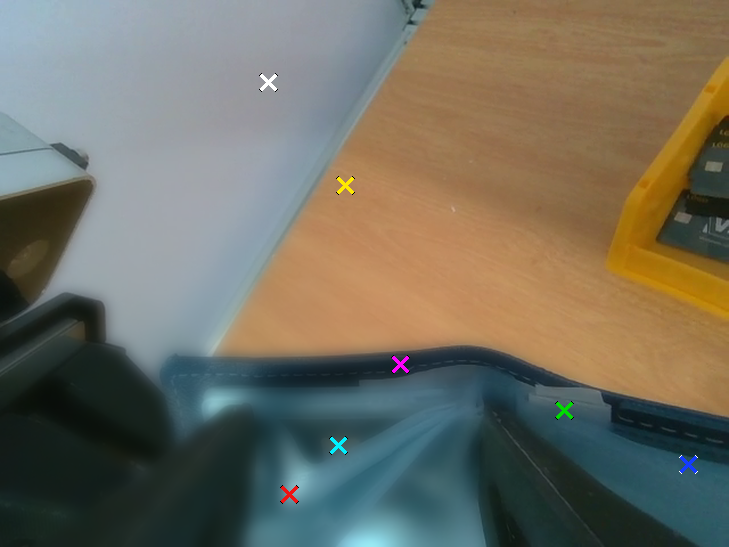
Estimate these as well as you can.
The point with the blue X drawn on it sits 8.8 cm from the camera.
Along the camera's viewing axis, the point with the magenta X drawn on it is 9.3 cm out.
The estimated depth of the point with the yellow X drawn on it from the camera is 59.0 cm.
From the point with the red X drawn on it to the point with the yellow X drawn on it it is 51.5 cm.
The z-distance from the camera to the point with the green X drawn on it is 8.9 cm.
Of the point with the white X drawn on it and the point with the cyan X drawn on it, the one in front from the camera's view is the point with the cyan X drawn on it.
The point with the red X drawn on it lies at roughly 10.0 cm from the camera.
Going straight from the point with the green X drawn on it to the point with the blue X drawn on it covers 2.7 cm.
